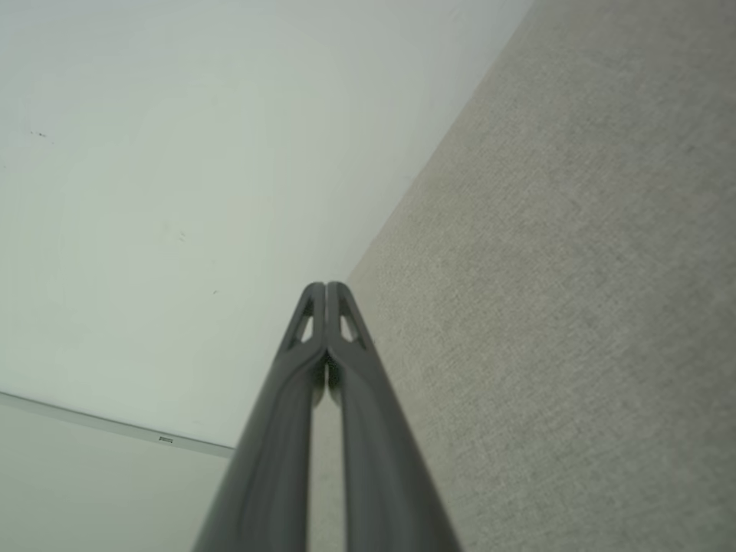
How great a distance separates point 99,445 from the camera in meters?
0.882

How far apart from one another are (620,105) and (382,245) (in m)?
0.251

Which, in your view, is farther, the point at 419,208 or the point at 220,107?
the point at 220,107

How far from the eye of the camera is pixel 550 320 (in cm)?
19.0

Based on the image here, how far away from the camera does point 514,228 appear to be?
0.236 meters

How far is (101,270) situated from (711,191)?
2.688 feet

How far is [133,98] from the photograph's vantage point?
19.39 inches

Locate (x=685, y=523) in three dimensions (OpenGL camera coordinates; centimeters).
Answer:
(10.2, -8.0, -12.6)

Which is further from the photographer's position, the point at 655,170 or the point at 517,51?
the point at 517,51

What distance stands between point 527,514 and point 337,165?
508 millimetres

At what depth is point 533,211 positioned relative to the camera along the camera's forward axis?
22.6 centimetres

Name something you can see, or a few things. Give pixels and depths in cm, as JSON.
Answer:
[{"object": "wall", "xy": [65, 154], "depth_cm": 52.7}, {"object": "worktop", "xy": [601, 268], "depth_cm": 17.8}]

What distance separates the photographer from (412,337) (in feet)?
0.957

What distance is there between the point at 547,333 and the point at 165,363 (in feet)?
2.844

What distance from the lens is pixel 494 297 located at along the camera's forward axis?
0.229 metres

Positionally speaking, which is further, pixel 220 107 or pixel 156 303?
pixel 156 303

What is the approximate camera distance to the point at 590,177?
0.200m

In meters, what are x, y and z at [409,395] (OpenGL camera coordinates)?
(0.028, -0.083, -0.267)
